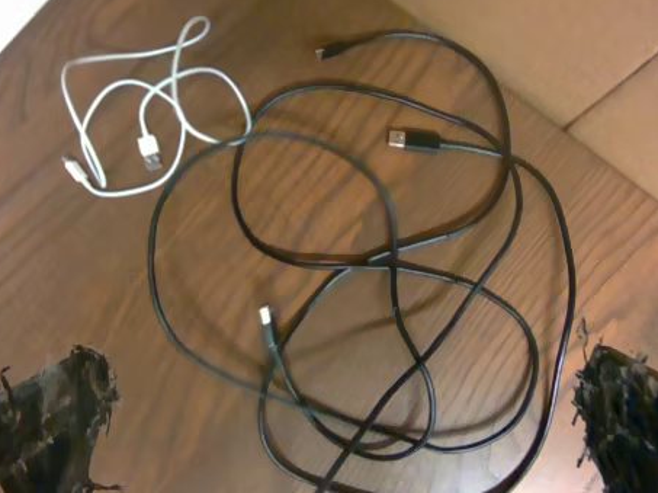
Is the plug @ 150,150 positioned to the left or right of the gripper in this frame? Should be left.
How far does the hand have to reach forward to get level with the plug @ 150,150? About 12.0in.
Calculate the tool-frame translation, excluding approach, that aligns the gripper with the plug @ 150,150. You'd move 6.0in to the left and 1.2in down.
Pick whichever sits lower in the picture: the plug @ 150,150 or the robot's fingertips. In the picture, the robot's fingertips appear lower than the plug @ 150,150.
